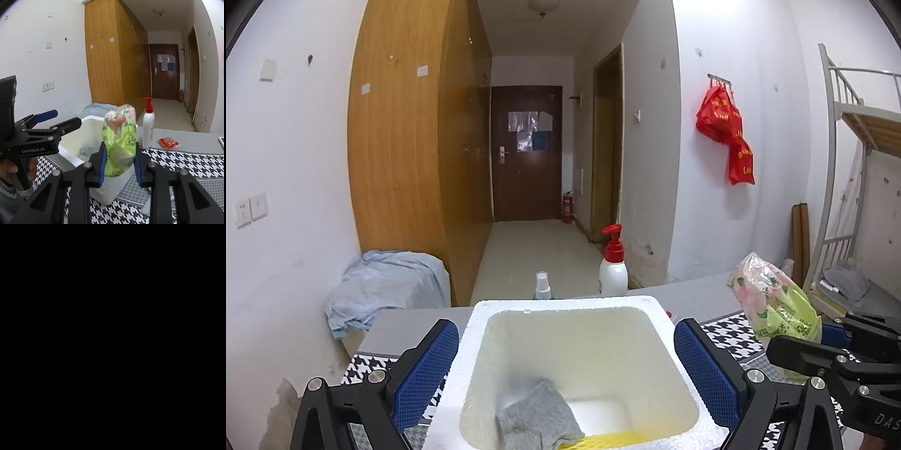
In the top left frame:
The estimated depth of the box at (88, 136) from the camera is 34 centimeters.
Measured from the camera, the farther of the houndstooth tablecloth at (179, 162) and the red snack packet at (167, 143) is the red snack packet.
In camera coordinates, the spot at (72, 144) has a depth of 29 centimeters.
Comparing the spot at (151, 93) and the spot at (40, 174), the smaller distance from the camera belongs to the spot at (40, 174).
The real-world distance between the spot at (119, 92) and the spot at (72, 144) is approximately 129 centimeters.
